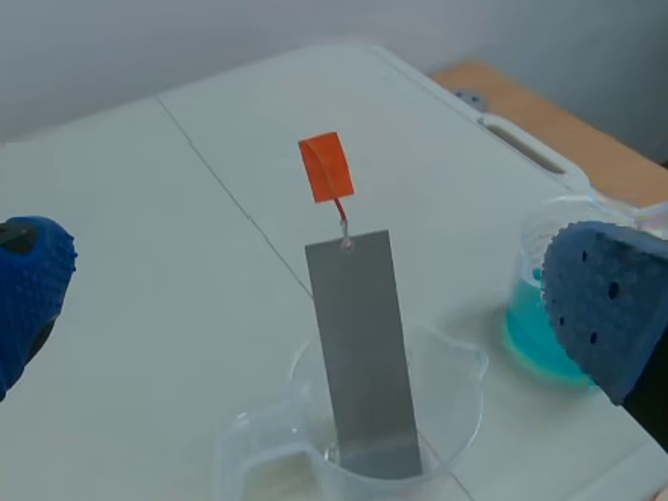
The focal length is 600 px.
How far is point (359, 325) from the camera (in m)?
0.32
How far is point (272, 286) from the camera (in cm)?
45.0
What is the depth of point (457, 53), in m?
0.87
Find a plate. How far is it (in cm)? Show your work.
Location: (362, 352)
Opposite edges: (325, 365), (406, 352)
Size in pixels = √((406 − 325)² + (365 − 352)²) = 82 px
True size ≈ 4.5 cm
Depth = focal length × true size / size in pixels = 600 × 4.5 / 82 = 32.9 cm
